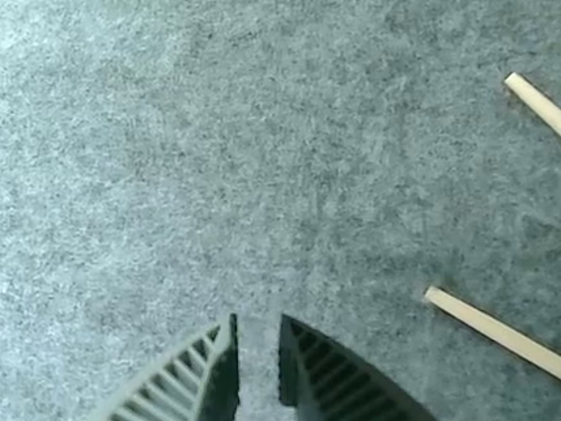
- Please tell me the depth of the spot at pixel x=429, y=122 as seen from the camera.
- ~19.3 cm
- Give an estimate of the distance between the spot at pixel x=474, y=3 and the spot at pixel x=202, y=297.
- ~13.3 cm
- If I'm looking through this camera, how far away is the spot at pixel x=148, y=76?
- ~21.6 cm
- What's the camera's distance to the spot at pixel x=522, y=153?
- ~18.6 cm
